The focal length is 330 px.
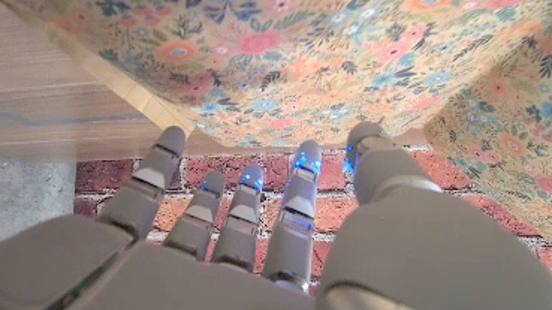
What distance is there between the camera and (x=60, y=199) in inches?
24.23

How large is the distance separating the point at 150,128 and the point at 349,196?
329 millimetres

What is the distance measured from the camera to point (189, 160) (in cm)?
59.9

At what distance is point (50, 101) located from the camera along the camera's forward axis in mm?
294

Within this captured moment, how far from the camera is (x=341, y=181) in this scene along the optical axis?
560 mm

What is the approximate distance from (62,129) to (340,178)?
16.01 inches

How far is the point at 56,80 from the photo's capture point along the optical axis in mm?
252

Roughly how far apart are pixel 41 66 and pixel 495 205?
0.60 metres

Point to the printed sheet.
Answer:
[406, 26]

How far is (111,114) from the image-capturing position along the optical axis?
34.1cm

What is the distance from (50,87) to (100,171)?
0.39 meters

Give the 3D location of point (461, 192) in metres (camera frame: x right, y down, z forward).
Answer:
(0.292, 0.057, 0.537)

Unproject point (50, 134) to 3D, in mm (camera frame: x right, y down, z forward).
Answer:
(-286, -24, 411)

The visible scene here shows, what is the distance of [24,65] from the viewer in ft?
0.74

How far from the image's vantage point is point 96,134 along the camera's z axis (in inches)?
16.53
